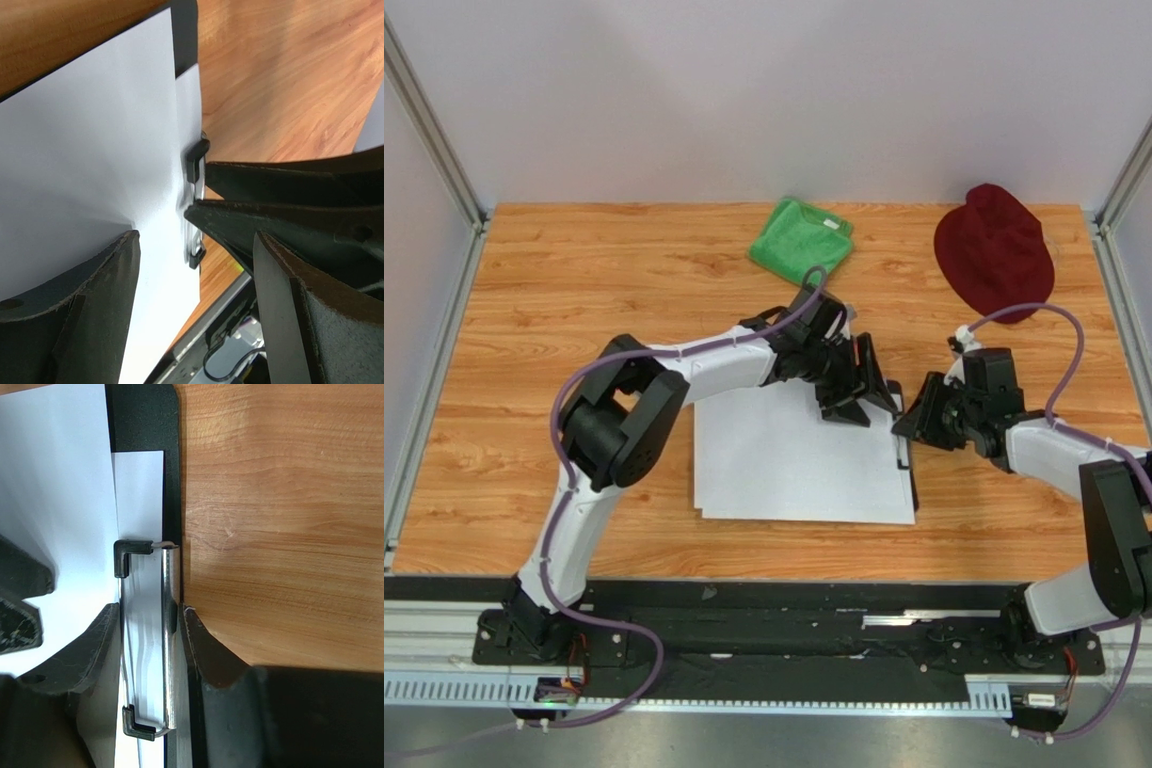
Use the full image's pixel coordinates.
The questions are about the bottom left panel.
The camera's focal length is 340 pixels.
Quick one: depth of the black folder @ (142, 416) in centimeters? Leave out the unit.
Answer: 13.7
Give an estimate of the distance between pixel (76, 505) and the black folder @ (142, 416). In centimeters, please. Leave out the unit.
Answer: 5.0
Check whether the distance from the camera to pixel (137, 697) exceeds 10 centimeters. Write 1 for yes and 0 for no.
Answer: 1
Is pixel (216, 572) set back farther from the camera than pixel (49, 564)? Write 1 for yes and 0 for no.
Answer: 0
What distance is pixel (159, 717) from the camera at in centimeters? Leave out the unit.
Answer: 16.3
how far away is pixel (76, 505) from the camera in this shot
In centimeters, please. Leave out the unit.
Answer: 15.7
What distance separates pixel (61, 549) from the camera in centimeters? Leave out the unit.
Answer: 16.6
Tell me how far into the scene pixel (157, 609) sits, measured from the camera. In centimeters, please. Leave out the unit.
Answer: 14.8
